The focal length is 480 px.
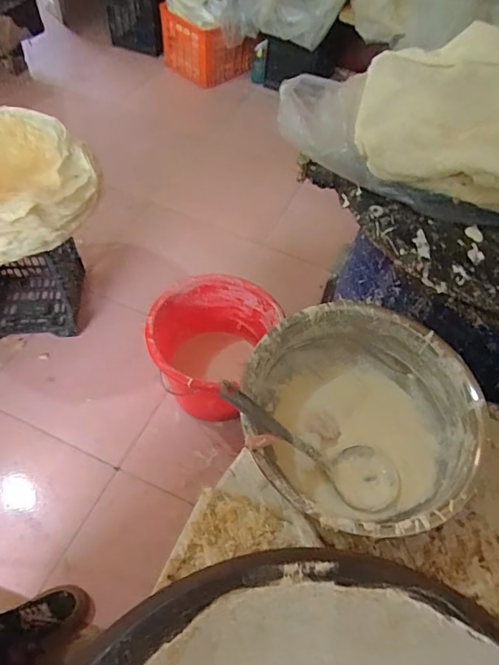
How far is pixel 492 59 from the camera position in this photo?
100.3 cm

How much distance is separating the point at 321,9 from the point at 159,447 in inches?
70.49

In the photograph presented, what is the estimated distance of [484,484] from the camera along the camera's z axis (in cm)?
80.0

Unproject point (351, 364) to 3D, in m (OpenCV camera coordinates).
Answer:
(0.200, 0.063, 0.935)

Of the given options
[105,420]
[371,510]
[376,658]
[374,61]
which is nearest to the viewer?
[376,658]

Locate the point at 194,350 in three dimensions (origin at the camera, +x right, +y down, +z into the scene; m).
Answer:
(-0.179, 0.059, 1.588)

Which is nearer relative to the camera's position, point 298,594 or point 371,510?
point 298,594

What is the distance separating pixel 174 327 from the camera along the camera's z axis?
5.137ft

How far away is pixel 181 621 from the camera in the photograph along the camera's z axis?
1.390ft

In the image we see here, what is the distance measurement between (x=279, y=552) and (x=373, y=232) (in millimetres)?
597

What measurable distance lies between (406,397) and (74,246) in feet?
4.230

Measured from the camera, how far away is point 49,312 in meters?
1.643

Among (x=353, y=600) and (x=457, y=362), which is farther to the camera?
(x=457, y=362)

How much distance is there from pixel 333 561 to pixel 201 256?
1639 mm

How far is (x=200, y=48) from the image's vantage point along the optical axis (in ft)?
8.099

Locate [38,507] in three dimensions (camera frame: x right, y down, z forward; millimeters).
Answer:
(-588, 490, 1347)

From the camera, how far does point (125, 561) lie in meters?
1.250

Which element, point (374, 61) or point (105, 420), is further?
point (105, 420)

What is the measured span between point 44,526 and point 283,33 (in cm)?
209.4

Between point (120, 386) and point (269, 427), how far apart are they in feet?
2.947

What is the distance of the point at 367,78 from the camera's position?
1023 mm

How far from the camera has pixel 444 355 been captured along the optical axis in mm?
829

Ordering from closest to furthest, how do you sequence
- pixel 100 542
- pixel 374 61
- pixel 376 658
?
pixel 376 658
pixel 374 61
pixel 100 542
